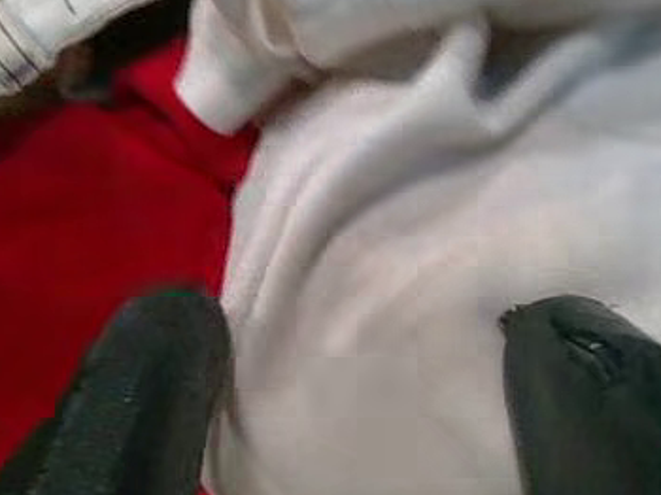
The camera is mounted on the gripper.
Operator: I want to know how far the spot at pixel (68, 48) is from the camera. Reply in plain English.
Robot: I'd estimate 21.4 centimeters.
Operator: Depth to the spot at pixel (601, 378), please. Reply in plain English.
Robot: 7.8 centimeters, roughly.
Operator: quick q: the spot at pixel (586, 286) farther from cam than the spot at pixel (223, 55)? (yes/no)
Robot: No
Operator: In this picture, how far from the camera is the spot at pixel (474, 169)? Reply in plain English.
Robot: Close to 11.6 centimeters.
Operator: Now find how far the spot at pixel (601, 378) is from the spot at pixel (474, 169). Reply in plain English.
Robot: Looks like 4.6 centimeters.
Operator: Looking at this photo, what's the depth of the spot at pixel (486, 295)? Reply in plain English.
Robot: Somewhere near 10.4 centimeters.
